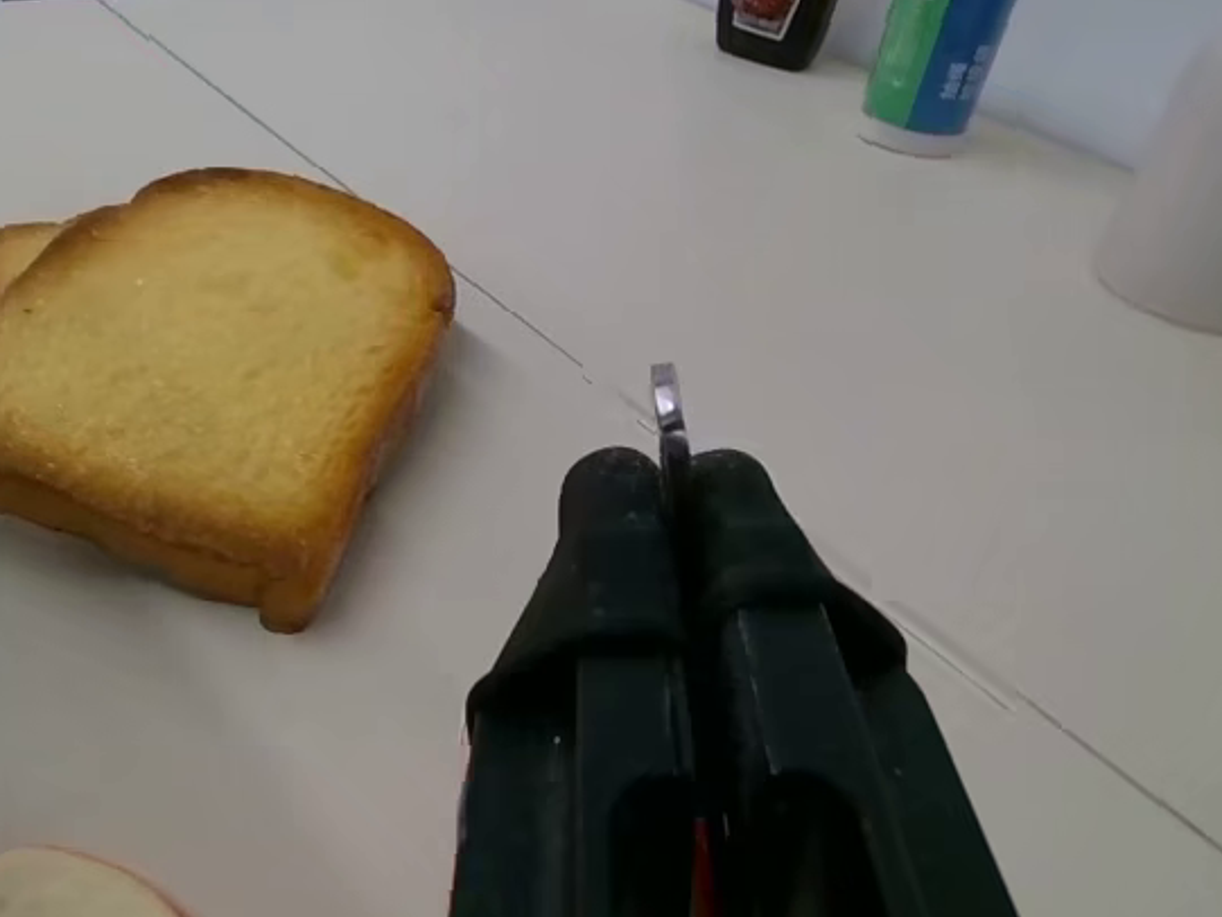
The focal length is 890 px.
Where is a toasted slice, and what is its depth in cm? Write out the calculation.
Position in the image: (184, 396)
Edges: (12, 288), (388, 444)
Size in the image = √((388 - 12)² + (444 - 288)²) = 407 px
Actual size ≈ 10.8 cm
Depth = focal length × actual size / size in the image = 890 × 10.8 / 407 = 23.6 cm
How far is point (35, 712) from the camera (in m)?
0.188
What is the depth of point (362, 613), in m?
0.219
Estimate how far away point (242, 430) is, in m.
0.222
